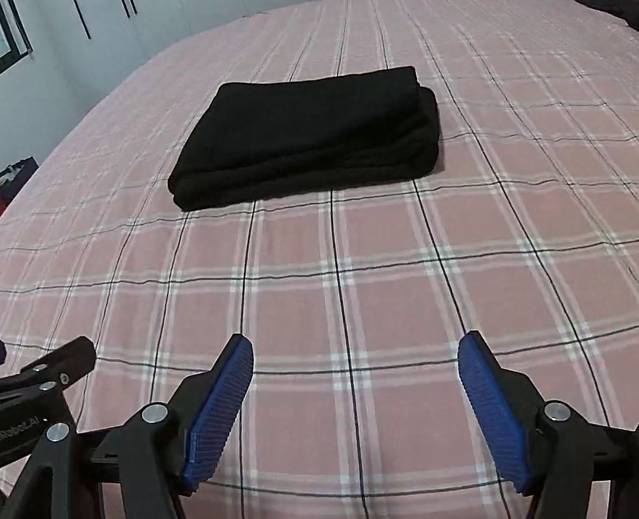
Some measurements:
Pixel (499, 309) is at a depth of 26 cm.
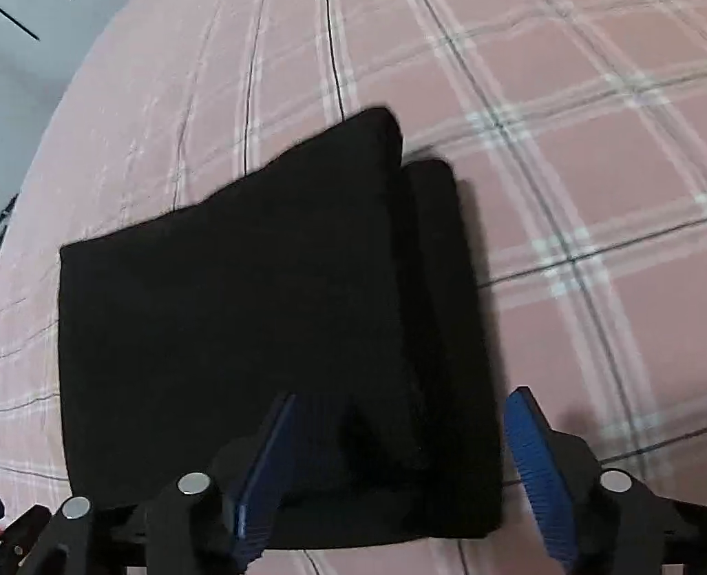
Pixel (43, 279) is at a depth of 45 cm.
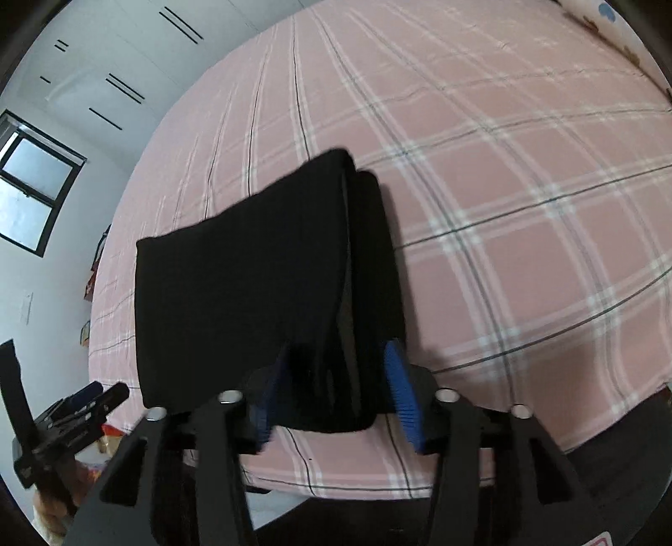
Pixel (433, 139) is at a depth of 20 cm.
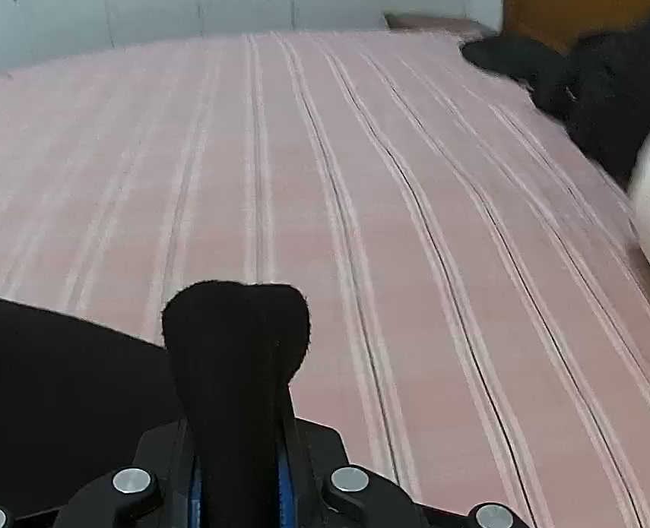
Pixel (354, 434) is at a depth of 29 cm.
